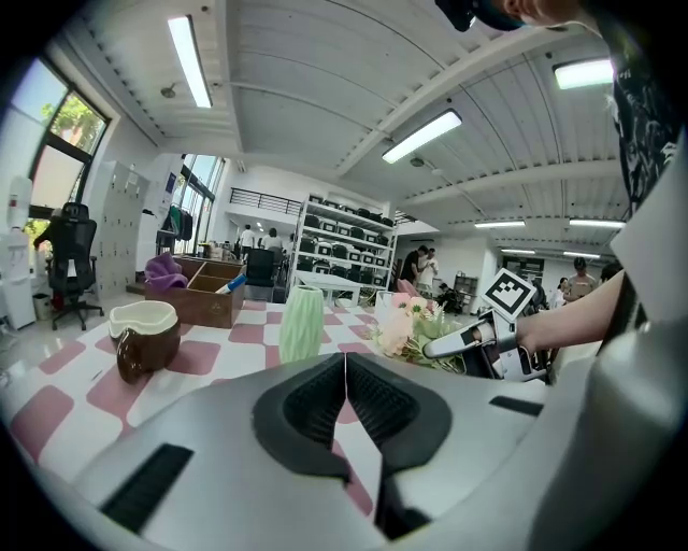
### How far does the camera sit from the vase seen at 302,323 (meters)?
~0.18 metres

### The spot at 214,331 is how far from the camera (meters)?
~0.25 metres

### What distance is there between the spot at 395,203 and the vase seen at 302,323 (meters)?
~4.19 metres

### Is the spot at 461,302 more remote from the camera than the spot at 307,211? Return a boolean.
true

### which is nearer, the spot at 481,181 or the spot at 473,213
the spot at 481,181

